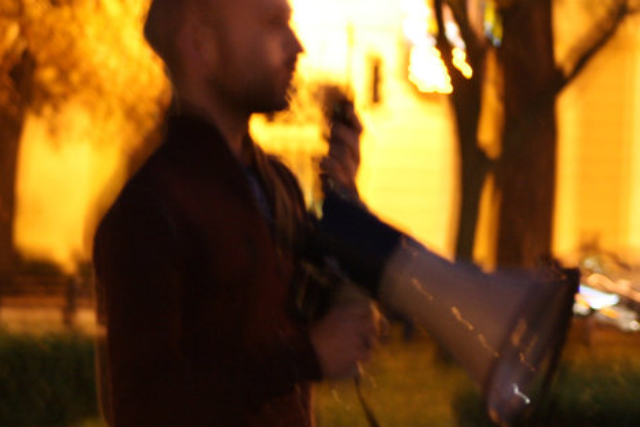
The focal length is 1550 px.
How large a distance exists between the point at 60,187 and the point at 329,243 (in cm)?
3733

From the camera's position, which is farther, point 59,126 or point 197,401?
point 59,126

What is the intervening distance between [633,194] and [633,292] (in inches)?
598

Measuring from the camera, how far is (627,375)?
8181 mm

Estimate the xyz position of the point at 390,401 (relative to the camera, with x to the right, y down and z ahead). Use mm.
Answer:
(618, 1641, 13510)

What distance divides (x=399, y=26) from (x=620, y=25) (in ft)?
69.7

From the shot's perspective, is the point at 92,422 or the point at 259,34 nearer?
the point at 259,34

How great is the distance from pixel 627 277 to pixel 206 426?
2580 centimetres

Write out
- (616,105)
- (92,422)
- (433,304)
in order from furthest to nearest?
(616,105) > (92,422) > (433,304)

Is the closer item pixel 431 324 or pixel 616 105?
pixel 431 324

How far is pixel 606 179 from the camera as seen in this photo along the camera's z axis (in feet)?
131

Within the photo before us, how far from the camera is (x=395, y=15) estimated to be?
123 ft

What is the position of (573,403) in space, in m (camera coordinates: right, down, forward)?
(1.26, 0.94, 7.74)

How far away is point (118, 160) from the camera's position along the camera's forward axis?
1485 inches

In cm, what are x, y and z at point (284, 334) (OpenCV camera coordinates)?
(-6, 19, 246)

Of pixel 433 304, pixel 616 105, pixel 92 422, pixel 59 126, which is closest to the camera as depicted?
pixel 433 304

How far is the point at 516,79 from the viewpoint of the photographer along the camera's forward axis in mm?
18306

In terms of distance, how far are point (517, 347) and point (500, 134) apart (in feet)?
56.2

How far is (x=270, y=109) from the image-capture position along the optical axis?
103 inches

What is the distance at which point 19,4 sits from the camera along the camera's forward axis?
24538mm

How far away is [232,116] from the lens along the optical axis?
2623 millimetres

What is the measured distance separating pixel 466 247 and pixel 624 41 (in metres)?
4.45

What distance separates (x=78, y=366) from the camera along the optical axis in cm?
984
